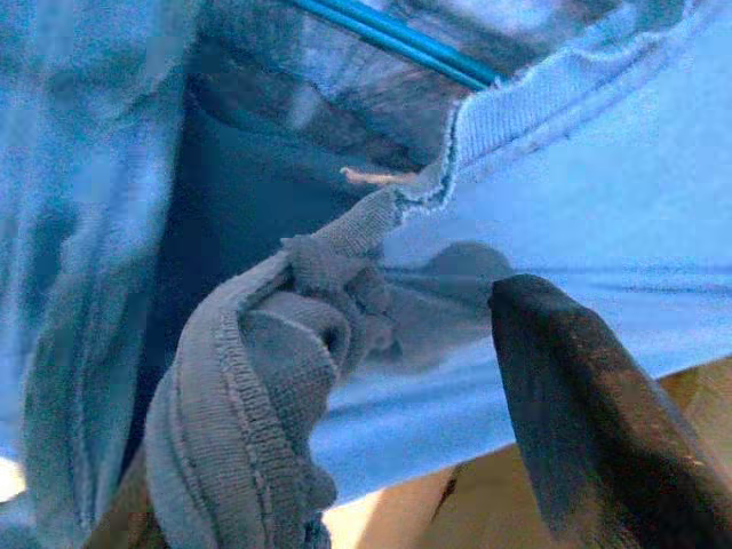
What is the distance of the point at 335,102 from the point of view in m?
0.15

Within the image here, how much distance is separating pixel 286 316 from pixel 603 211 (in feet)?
0.26

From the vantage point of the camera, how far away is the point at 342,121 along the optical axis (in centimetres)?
15.3

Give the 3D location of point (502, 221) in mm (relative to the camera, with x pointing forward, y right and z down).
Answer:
(101, 30, -11)

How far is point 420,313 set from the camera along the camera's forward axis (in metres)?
0.11

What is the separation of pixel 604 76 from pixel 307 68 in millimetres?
94

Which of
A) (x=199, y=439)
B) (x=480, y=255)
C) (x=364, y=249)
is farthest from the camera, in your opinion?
(x=480, y=255)

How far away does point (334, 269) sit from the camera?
77 mm

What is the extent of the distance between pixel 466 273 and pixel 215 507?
69mm

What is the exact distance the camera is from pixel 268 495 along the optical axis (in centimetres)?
5.7

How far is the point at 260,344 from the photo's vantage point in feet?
0.21

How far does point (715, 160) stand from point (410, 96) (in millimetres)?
83

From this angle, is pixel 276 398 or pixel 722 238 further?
pixel 722 238

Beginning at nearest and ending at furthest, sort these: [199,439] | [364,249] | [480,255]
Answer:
[199,439], [364,249], [480,255]

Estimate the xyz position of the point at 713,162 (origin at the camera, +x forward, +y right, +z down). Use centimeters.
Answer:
(9.9, 7.4, -2.3)

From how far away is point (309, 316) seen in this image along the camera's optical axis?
6.9 centimetres

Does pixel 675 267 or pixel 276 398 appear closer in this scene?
pixel 276 398

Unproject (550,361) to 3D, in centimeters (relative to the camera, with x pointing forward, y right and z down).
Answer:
(7.0, 2.8, 1.4)

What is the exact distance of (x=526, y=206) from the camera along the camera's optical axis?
0.10m

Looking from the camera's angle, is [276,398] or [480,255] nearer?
[276,398]

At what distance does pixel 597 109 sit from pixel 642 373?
53 mm

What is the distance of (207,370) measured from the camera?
61 millimetres
